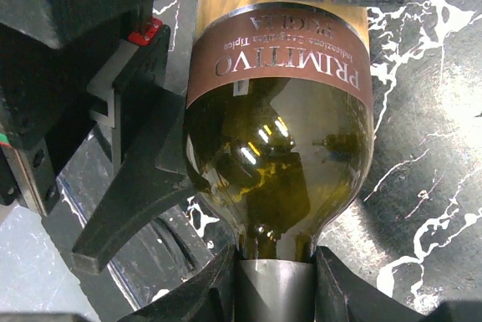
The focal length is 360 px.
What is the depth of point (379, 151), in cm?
24.4
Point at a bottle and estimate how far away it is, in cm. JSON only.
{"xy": [277, 123], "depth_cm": 11.1}
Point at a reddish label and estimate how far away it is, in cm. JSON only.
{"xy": [275, 41], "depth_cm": 11.4}
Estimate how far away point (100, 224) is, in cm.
14.6
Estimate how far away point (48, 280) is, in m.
0.390
